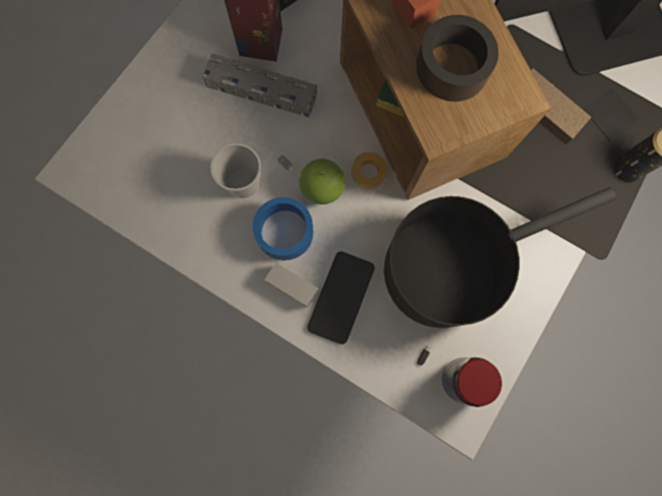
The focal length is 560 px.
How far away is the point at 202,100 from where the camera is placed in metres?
1.000

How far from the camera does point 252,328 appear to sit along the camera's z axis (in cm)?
160.4

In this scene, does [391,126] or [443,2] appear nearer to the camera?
[443,2]

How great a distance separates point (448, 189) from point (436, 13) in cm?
29.5

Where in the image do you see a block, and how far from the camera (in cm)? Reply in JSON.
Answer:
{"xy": [292, 284], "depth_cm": 90.6}

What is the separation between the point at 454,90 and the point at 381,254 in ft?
1.022

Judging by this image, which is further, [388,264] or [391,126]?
[391,126]

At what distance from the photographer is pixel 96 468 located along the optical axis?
1528mm

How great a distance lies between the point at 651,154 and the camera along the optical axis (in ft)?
2.845

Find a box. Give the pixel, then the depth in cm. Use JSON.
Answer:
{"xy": [260, 85], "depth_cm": 96.8}

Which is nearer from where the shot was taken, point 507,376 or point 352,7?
point 352,7

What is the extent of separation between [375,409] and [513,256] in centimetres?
85.2

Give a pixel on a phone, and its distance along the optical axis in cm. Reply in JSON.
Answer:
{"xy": [341, 297], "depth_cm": 92.6}

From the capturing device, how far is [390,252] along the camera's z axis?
834 mm

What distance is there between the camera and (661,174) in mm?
1712

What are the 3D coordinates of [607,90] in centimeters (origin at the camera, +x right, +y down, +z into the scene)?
(51.8, -29.6, 101.4)

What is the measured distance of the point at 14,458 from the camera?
153.2cm

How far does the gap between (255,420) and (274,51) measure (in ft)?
3.287

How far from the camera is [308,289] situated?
905 millimetres

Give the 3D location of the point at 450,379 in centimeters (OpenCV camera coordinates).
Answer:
(18.2, 20.1, 84.2)
